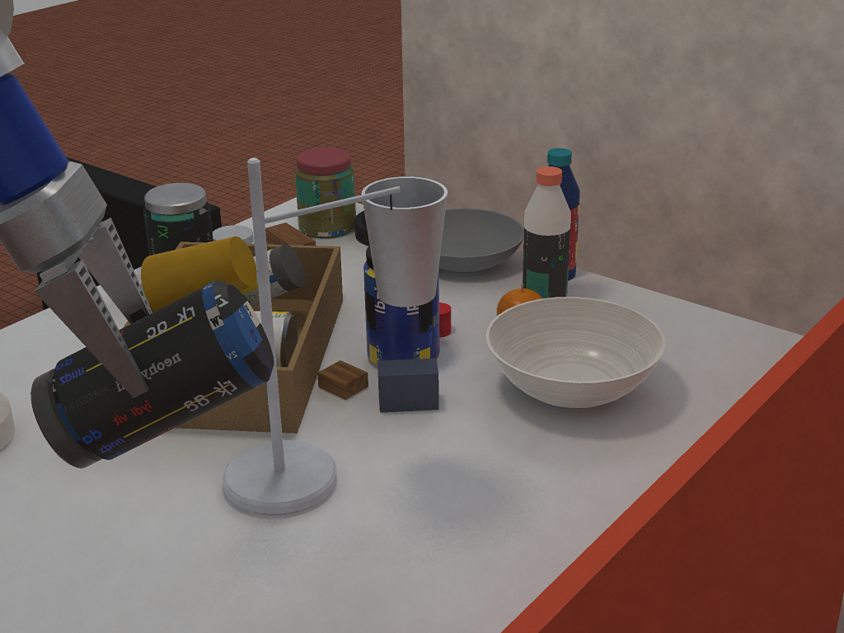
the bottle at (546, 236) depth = 1.42 metres
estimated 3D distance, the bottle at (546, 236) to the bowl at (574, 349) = 0.15 metres
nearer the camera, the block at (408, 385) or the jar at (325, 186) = the block
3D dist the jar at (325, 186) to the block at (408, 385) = 0.46 metres
